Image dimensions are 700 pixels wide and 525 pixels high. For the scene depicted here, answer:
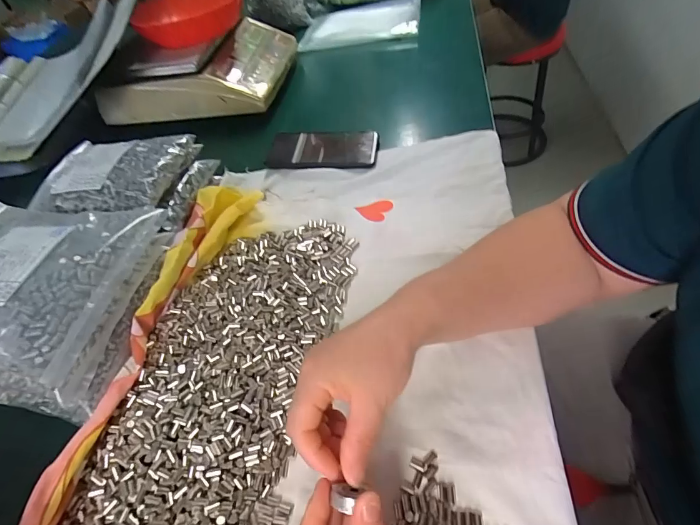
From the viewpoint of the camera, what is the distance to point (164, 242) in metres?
0.42

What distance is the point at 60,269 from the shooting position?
1.103 feet

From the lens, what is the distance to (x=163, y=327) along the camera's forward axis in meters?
0.39

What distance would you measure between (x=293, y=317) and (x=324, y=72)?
69.3 centimetres

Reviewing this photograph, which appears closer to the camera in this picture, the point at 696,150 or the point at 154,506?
the point at 696,150

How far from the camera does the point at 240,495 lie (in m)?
0.29

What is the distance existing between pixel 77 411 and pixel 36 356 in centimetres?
7.0

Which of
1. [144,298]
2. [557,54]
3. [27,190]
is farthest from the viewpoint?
[557,54]

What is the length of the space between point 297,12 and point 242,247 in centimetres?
75.5

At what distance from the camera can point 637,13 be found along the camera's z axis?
120.3 centimetres

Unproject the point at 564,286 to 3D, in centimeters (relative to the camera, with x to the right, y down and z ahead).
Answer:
(18.6, 2.0, 33.2)

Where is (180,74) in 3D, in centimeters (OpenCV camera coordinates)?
(-28.4, -31.5, 62.4)

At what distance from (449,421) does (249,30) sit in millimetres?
794

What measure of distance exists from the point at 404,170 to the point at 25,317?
1.380ft

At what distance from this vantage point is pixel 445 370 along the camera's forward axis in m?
0.33

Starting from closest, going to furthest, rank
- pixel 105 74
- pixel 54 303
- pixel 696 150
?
1. pixel 696 150
2. pixel 54 303
3. pixel 105 74

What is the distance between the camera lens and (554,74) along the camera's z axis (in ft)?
4.36

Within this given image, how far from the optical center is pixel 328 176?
53.0 centimetres

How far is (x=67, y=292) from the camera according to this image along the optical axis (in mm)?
323

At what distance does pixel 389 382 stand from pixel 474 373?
0.11 metres

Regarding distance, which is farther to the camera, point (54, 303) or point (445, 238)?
point (445, 238)

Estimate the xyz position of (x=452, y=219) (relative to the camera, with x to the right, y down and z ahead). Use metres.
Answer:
(0.119, -0.050, 0.437)

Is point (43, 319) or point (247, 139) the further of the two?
point (247, 139)
